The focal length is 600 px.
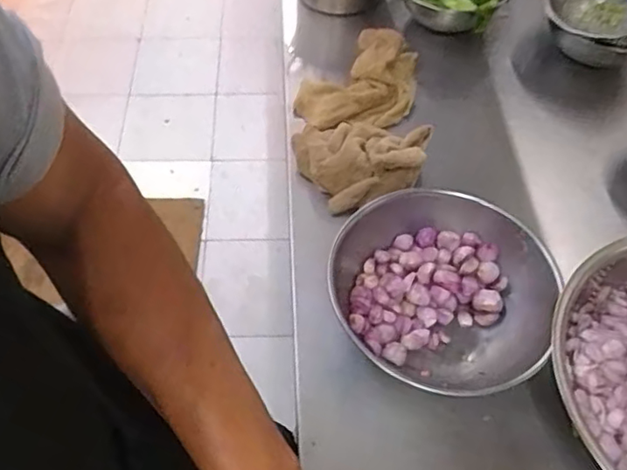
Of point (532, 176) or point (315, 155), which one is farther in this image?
point (532, 176)

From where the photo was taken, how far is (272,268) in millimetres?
1733

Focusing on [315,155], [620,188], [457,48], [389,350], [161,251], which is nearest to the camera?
[161,251]

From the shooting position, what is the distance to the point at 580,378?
56.7cm

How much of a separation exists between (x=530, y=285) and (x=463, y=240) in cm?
8.1

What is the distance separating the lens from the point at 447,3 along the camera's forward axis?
91.8 centimetres

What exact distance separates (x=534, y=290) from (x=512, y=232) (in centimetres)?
6.3

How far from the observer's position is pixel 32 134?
12.76 inches

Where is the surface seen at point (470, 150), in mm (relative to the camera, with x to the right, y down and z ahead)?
(229, -123, 894)

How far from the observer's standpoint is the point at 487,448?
1.940ft

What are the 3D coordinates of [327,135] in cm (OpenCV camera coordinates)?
(1.7, -12.7, 76.7)

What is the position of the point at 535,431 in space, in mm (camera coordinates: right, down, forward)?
(204, 181, 567)

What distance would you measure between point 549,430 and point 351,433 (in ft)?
0.64

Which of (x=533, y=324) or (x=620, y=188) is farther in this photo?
(x=620, y=188)

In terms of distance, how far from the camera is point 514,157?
876 mm

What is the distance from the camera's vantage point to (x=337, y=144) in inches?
29.38

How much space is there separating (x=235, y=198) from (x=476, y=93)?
3.696 ft

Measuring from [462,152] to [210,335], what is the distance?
1.940 feet

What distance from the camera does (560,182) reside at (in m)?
0.85

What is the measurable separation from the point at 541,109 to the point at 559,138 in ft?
0.15

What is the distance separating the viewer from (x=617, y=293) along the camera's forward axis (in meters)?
0.64

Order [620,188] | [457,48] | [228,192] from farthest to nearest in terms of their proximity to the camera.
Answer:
1. [228,192]
2. [457,48]
3. [620,188]

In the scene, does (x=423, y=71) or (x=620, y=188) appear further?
(x=423, y=71)
